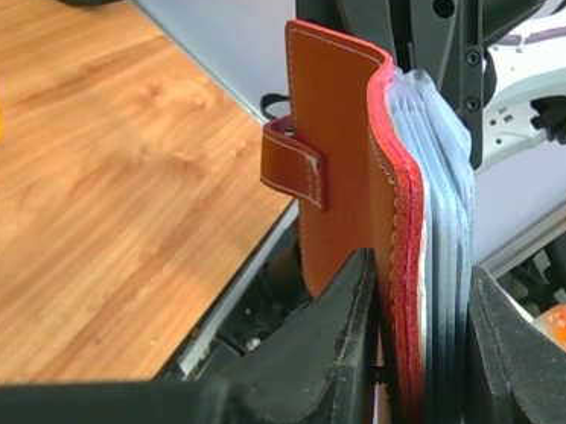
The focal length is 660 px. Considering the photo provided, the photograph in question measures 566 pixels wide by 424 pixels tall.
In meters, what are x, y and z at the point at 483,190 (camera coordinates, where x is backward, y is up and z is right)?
(-0.910, 0.030, 0.285)

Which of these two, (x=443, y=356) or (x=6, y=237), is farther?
(x=6, y=237)

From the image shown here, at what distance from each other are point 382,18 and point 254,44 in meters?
0.729

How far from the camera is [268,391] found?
7.6cm

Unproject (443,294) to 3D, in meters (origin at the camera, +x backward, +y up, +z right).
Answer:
(-0.105, -0.013, 0.026)

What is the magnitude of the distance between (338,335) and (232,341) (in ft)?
1.890

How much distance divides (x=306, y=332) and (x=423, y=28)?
140 mm

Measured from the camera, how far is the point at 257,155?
2.787 ft

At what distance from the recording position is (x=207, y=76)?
2.995 ft

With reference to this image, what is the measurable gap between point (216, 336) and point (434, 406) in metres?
0.561

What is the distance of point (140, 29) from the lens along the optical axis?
2.809 ft

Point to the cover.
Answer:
(337, 145)

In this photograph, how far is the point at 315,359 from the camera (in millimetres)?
87

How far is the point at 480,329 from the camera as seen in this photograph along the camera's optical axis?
94 mm

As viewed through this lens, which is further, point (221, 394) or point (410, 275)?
point (410, 275)

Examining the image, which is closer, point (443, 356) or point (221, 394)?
point (221, 394)

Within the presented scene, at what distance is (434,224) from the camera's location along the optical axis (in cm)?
10.5

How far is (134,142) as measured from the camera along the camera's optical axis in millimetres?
735
